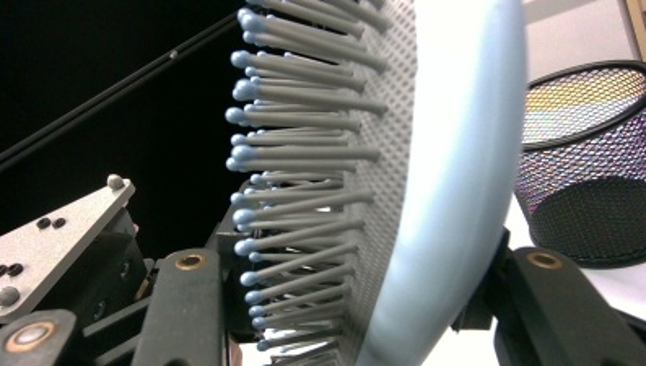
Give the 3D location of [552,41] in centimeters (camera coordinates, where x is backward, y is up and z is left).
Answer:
(-126.9, 50.9, -82.4)

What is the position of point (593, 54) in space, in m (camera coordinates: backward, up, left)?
(-1.214, 0.441, -0.926)

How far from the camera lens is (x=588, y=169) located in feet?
0.61

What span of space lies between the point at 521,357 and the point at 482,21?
5.9cm

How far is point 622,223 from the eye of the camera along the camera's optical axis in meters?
0.20

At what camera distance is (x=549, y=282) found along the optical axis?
66 mm

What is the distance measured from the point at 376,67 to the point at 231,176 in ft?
4.29

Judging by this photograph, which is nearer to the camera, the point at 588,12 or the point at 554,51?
the point at 588,12

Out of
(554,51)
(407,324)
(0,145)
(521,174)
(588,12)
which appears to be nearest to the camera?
(407,324)

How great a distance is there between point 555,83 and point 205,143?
1.19 meters

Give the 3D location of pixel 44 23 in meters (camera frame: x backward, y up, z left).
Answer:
(-0.981, 0.456, 0.795)

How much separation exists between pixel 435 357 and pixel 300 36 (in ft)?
0.75

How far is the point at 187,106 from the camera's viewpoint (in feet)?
3.99

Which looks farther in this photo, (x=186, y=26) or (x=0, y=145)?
(x=186, y=26)

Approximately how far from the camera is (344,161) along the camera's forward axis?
0.238ft

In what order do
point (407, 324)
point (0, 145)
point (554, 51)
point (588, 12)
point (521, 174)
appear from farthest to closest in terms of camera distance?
1. point (554, 51)
2. point (588, 12)
3. point (0, 145)
4. point (521, 174)
5. point (407, 324)

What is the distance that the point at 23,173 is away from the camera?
1.00 metres

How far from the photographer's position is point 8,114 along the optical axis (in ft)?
3.19

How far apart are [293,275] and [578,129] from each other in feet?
0.70

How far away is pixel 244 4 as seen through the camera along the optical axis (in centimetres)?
127.3

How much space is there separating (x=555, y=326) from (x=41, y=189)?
131.0cm

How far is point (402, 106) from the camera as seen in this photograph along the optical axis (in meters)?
0.06

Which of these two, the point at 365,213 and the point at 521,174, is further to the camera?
the point at 521,174
